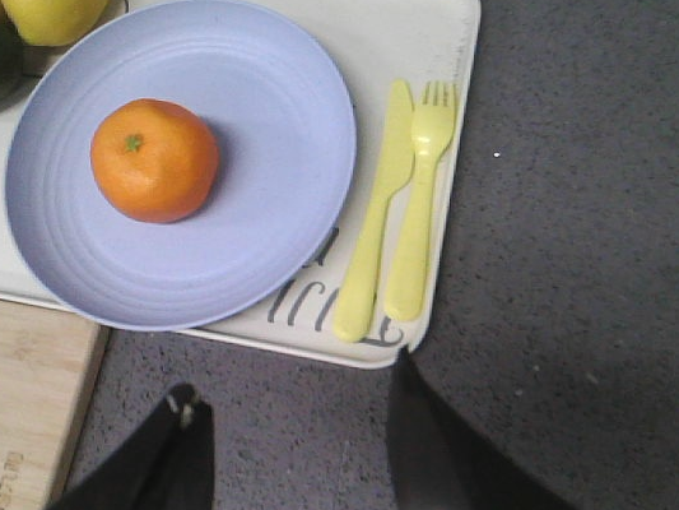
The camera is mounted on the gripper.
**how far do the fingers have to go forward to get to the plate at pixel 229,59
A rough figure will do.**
about 35cm

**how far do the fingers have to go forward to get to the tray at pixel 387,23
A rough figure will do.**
about 35cm

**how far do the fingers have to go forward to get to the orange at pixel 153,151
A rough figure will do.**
about 25cm

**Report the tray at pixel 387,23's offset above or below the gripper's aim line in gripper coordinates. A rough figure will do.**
7cm up

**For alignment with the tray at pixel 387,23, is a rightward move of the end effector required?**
yes

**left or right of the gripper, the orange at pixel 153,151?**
left

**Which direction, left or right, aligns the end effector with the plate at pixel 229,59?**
left

